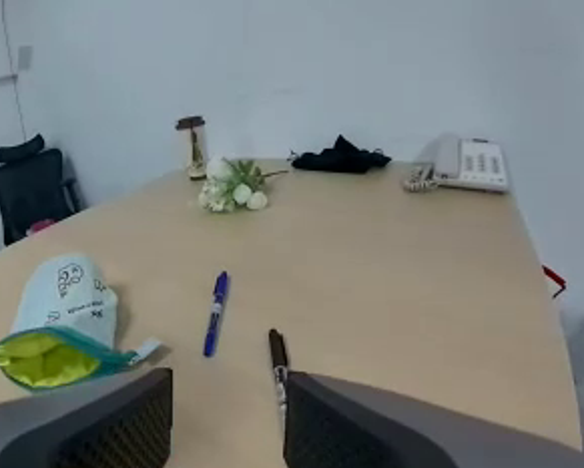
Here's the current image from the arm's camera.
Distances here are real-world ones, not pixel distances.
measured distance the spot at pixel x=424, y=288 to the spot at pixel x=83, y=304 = 40 cm.
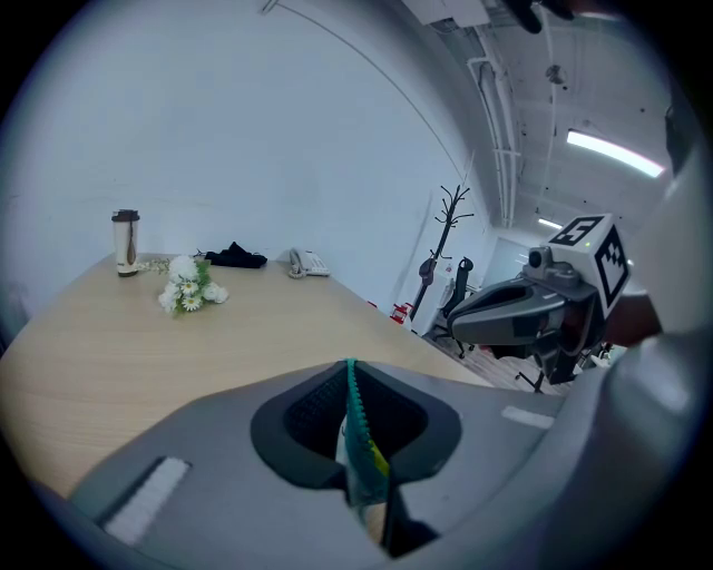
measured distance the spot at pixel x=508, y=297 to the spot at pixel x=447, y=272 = 209 cm.
